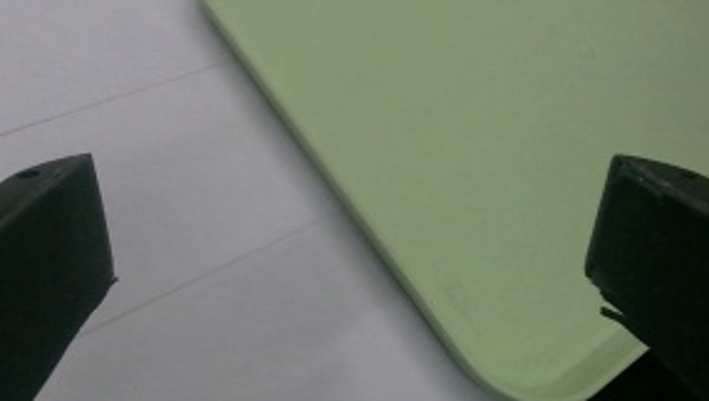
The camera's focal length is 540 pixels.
Can the camera see the green tray right now? Reply YES or NO.
YES
Which is closer: point (447, 387), point (529, 8)?
point (447, 387)
